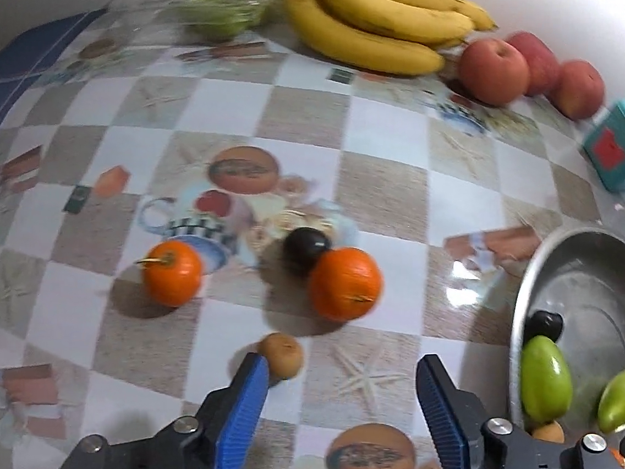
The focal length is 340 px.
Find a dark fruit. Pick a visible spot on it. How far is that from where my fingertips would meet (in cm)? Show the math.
Where the fingertips would meet: at (337, 358), depth ≈ 13.1 cm
Dark fruit: at (306, 244), depth ≈ 18.7 cm
Ahead = object depth - fingertip depth = 18.7 - 13.1 = 5.6 cm
Right of the fingertips ≈ -1.7 cm
Down from the fingertips ≈ -4.9 cm
Total distance = sqrt(ahead^2 + right^2 + down^2) = sqrt(5.6^2 + (-1.7)^2 + (-4.9)^2) = 7.6 cm
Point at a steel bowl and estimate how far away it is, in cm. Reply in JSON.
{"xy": [585, 274], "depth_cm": 23.4}
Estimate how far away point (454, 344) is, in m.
0.201
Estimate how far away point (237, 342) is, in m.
0.184
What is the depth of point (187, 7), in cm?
22.4
